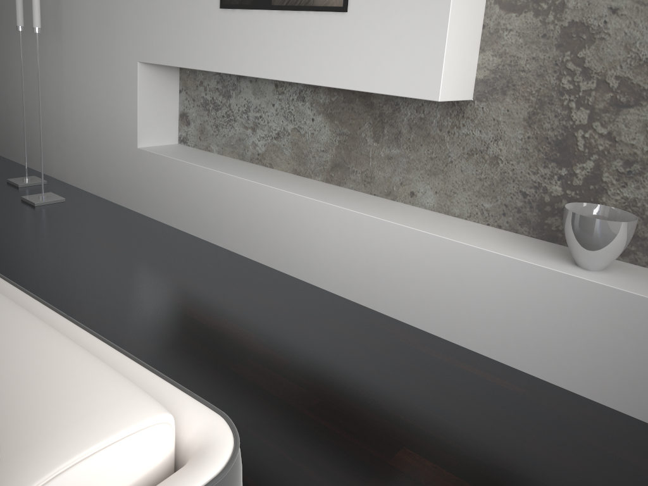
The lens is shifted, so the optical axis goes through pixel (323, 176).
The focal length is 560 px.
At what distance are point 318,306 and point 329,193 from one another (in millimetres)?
516

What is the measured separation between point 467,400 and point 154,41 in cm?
231

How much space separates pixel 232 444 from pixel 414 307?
171 centimetres

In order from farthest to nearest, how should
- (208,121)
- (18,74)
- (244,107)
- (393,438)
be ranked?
(18,74), (208,121), (244,107), (393,438)

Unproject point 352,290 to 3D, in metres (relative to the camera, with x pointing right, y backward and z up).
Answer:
(0.12, -2.34, -0.48)

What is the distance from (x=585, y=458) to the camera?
151cm

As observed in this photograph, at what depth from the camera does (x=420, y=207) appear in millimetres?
2401

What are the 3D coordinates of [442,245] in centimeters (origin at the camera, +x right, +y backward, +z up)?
(43, -204, -25)

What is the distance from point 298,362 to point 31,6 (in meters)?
3.23

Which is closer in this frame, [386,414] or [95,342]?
[95,342]

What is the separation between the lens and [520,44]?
205 centimetres

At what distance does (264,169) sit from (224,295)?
0.80 m

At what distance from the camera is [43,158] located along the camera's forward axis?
155 inches

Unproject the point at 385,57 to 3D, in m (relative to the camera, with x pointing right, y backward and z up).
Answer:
(0.23, -2.09, 0.45)

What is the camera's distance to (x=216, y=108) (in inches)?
124

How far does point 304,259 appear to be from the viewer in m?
2.48

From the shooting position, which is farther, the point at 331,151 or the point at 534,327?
the point at 331,151

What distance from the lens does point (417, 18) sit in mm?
1989

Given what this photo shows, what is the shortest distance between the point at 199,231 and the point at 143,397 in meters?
2.47

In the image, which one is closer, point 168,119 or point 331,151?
point 331,151

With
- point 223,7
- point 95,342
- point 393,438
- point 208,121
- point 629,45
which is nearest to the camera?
point 95,342

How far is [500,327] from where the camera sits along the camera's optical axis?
1.94 m

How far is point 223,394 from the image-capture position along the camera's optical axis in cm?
166
